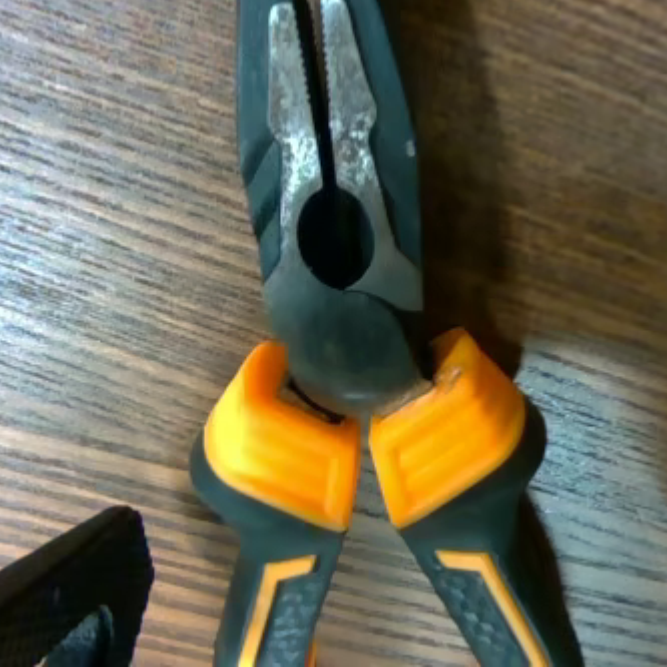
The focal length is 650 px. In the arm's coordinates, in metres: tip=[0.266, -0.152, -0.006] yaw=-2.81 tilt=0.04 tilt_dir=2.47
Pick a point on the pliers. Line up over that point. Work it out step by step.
Pliers: pixel (349, 373)
Going straight down, the gripper lands at: (425, 543)
Offset right in the image ≈ -0.008 m
Offset up in the image ≈ 0.035 m
Image right, in the arm's axes = (cos(yaw), sin(yaw)) = (cos(-2.81), sin(-2.81)) = (-0.946, -0.326)
Image up, in the arm's axes = (-sin(yaw), cos(yaw)) = (0.326, -0.946)
Move = offset right * image right + offset up * image up = -0.008 * (-0.946, -0.326) + 0.035 * (0.326, -0.946) = (0.019, -0.031) m
Target = tip + move = (0.266, -0.152) + (0.019, -0.031) = (0.285, -0.183) m
Length of the move = sqrt(0.019^2 + (-0.031)^2) = 0.036 m
Lined up to begin with (within 0.02 m)? 0.036 >= 0.02, so no
